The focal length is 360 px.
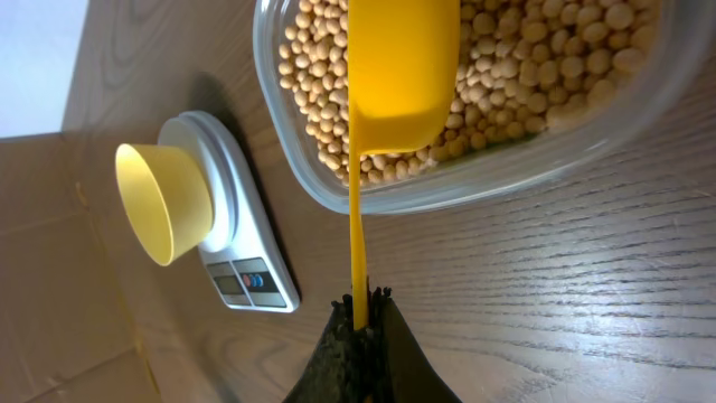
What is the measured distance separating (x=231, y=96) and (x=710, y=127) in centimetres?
33.1

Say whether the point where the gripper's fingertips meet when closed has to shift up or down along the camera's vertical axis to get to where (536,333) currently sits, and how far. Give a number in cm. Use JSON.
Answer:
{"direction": "down", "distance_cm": 3.9}

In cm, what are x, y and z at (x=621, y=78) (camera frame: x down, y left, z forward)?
(-3.5, -7.6, 10.3)

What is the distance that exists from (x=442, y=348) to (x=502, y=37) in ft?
0.654

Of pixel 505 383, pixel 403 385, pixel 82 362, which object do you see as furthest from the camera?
pixel 82 362

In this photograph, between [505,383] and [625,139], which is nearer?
[625,139]

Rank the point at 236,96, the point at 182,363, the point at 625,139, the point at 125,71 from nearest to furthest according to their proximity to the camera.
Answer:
the point at 625,139, the point at 236,96, the point at 125,71, the point at 182,363

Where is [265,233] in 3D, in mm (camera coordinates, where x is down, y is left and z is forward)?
(31, 82, 336)

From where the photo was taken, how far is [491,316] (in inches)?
8.47

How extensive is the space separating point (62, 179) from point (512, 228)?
111.6 cm

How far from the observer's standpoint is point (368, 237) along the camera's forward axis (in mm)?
268

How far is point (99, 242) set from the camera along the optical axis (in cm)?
95.2

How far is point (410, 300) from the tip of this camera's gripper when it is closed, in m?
0.171

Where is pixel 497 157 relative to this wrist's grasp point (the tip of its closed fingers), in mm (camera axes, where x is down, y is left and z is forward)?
(-49, -48, 26)

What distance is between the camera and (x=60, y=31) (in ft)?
1.900

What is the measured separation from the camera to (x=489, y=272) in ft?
0.684

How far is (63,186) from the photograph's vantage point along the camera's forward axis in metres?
0.925

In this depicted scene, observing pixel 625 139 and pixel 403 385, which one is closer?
pixel 403 385

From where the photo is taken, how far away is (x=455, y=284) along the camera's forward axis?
0.743 ft

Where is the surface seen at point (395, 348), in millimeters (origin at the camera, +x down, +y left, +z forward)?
(28, -8, 68)

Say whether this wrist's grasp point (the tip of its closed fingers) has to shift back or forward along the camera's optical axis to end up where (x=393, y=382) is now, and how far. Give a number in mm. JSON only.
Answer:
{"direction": "back", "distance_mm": 35}

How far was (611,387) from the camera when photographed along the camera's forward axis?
18.0 cm

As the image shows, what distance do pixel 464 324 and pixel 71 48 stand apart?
772 millimetres

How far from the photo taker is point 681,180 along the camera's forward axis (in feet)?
0.463

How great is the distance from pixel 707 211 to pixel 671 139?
0.100ft

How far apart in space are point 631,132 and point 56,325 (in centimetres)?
115.0

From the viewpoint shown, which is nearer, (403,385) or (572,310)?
(403,385)
